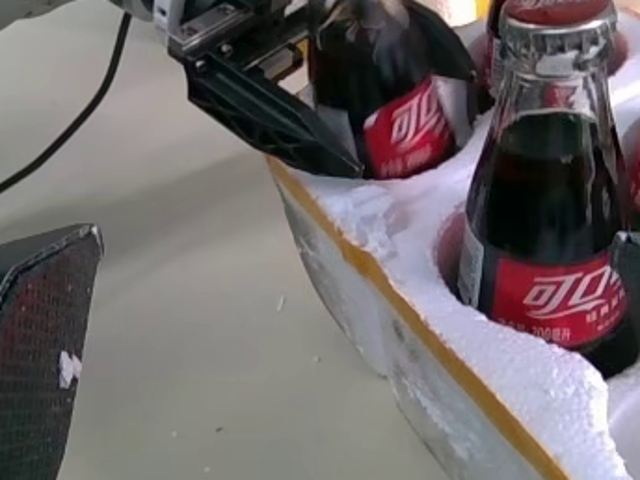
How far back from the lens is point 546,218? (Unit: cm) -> 20.7 cm
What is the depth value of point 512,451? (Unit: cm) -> 20.8 cm
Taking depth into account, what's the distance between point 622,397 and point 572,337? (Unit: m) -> 0.030 m
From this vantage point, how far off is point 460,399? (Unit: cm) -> 22.5 cm
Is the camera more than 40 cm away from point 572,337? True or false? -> false
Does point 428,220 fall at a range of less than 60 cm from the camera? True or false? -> true
